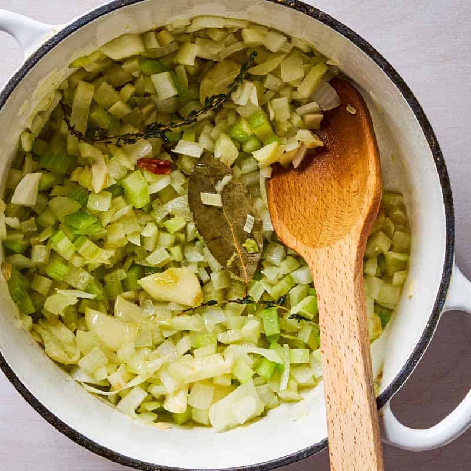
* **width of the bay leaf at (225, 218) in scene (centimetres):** 3.3
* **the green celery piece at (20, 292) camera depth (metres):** 0.508
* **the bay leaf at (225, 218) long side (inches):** 3.0
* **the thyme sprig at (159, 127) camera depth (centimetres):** 52.0
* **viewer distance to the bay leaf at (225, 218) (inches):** 20.8
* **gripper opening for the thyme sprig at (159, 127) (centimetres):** 1.0
